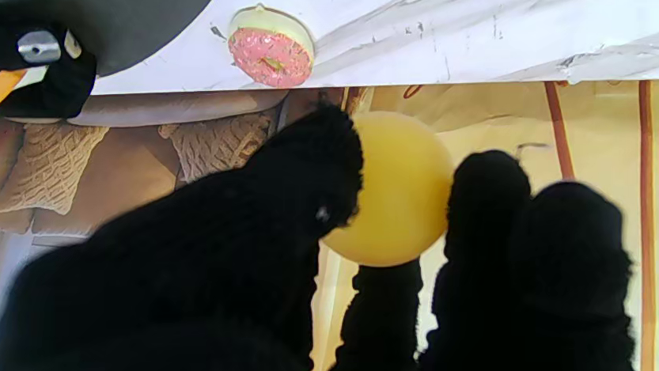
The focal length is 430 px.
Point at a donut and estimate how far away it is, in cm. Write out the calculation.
Position in the image: (271, 47)
Opposite edges: (231, 32), (312, 64)
Span in pixels = √((312 - 231)² + (64 - 32)²) = 87 px
Real span ≈ 8.1 cm
Distance from the camera = focal length · real span / span in pixels = 430 · 8.1 / 87 = 40.0 cm
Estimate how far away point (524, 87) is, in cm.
52.1
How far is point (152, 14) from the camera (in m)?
0.233
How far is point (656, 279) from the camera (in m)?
0.417
